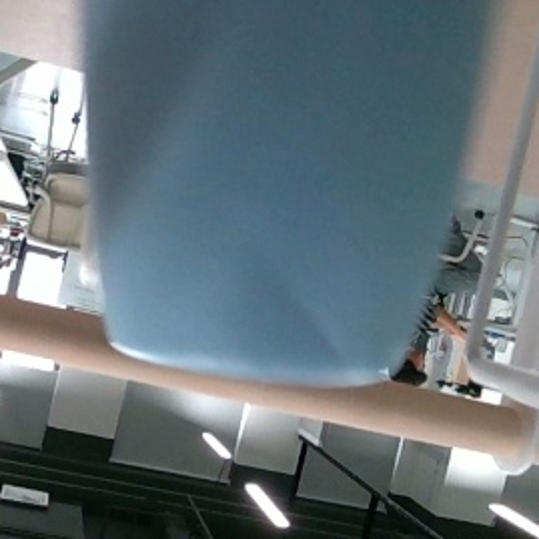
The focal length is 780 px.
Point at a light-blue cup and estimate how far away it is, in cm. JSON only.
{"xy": [283, 101], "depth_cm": 13.4}
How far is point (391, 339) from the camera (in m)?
0.15
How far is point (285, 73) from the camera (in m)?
0.13
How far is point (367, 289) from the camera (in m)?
0.14
